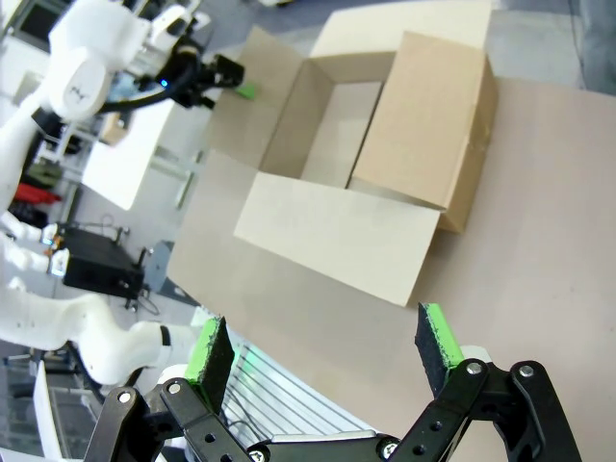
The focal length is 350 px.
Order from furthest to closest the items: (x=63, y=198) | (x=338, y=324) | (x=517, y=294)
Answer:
(x=63, y=198) > (x=338, y=324) > (x=517, y=294)

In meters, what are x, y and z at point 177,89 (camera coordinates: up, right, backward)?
(0.227, -0.202, -0.482)

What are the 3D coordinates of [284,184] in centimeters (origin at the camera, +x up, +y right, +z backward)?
(8.6, -3.9, -55.9)

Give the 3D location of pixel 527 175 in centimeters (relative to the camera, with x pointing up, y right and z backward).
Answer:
(8.8, 31.0, -42.6)

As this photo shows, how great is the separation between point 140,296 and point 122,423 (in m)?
2.93

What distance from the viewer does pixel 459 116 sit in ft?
1.30

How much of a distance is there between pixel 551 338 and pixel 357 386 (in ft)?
0.97

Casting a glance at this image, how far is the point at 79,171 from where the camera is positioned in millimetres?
4589

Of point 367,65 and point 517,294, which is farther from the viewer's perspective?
point 367,65

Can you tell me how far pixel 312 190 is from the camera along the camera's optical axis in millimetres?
520

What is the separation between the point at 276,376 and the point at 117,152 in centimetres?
156.1

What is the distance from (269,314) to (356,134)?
377 millimetres

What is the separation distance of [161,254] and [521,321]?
192.0 centimetres

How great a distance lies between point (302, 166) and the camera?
69.0 cm

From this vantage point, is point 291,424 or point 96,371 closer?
point 96,371

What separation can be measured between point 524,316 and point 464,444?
0.19 meters

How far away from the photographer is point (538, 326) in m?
0.37

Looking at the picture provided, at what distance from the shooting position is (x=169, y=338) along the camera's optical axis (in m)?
0.78

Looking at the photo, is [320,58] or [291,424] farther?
[291,424]

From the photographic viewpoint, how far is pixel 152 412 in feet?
0.30

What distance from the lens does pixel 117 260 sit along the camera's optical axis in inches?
104.51

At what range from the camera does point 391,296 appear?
0.40 meters

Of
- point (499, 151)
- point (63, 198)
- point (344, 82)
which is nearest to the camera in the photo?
point (499, 151)
